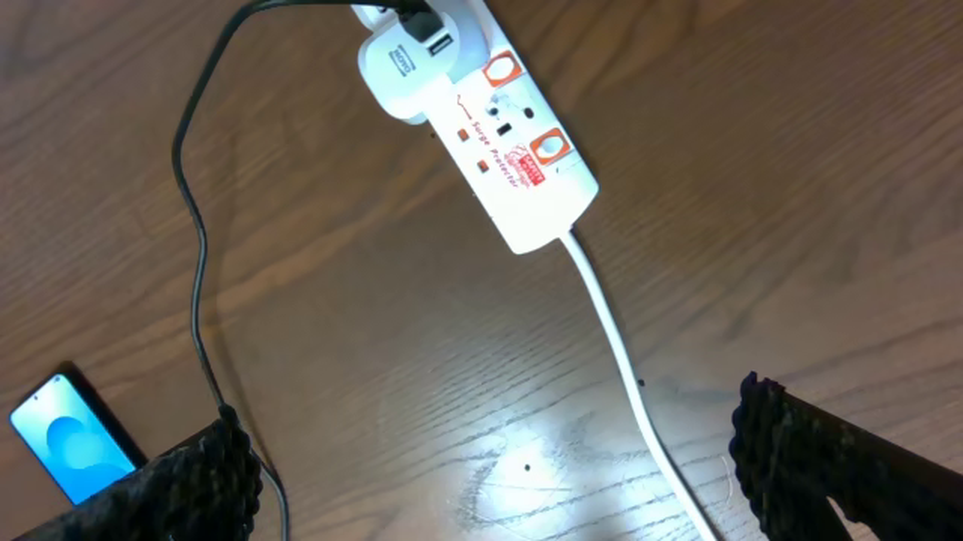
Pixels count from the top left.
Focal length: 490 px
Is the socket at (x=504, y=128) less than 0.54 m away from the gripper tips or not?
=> yes
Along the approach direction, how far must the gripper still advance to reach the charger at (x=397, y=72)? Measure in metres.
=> The forward offset of the charger at (x=397, y=72) from the gripper's fingertips along the gripper's axis is 0.208 m.
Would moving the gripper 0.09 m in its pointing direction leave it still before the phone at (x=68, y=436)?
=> yes
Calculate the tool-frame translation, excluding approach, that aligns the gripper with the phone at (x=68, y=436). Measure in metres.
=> To line the gripper up with the phone at (x=68, y=436) in its own frame, it should move 0.326 m to the left and 0.210 m down.
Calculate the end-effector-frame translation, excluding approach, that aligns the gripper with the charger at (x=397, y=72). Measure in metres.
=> For the TCP to aim directly at the charger at (x=397, y=72), the required in-plane correction is 0.044 m to the left and 0.058 m up.
